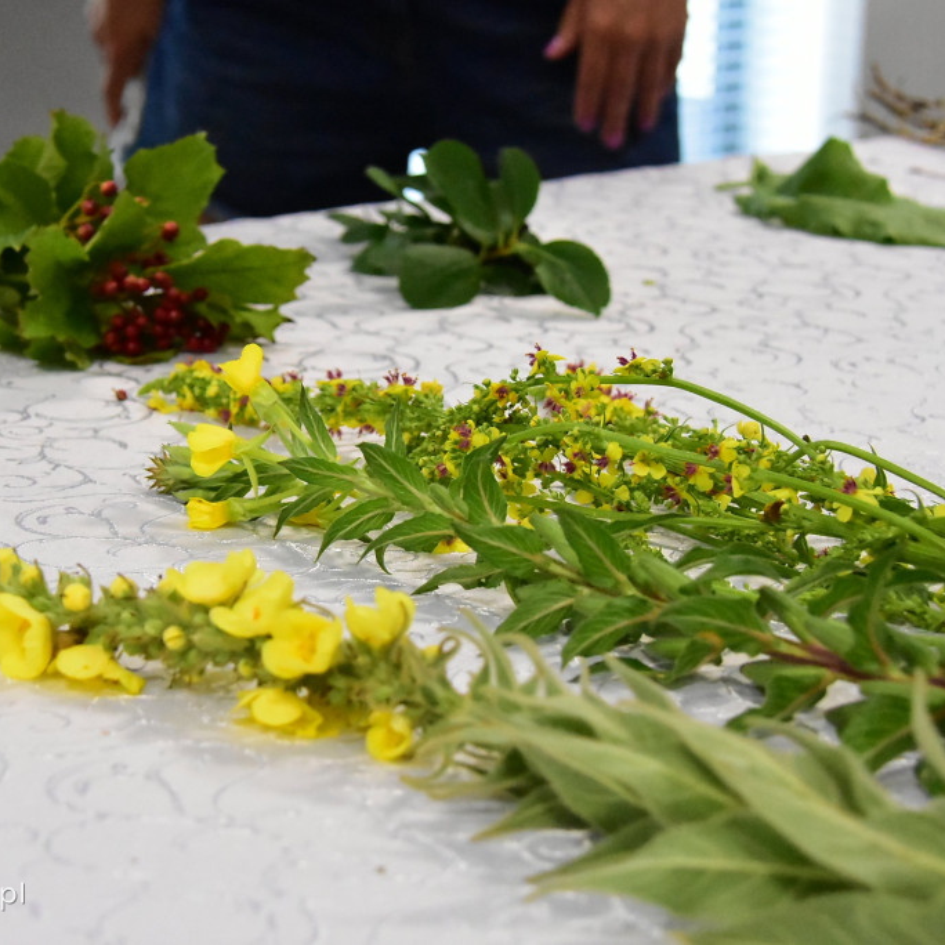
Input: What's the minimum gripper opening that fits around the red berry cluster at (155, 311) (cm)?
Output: 7 cm
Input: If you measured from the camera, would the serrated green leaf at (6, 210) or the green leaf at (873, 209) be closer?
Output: The serrated green leaf
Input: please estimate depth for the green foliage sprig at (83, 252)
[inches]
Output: 38 in
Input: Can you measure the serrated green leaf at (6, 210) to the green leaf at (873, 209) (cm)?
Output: 59 cm
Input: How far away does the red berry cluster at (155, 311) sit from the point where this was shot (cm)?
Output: 99 cm
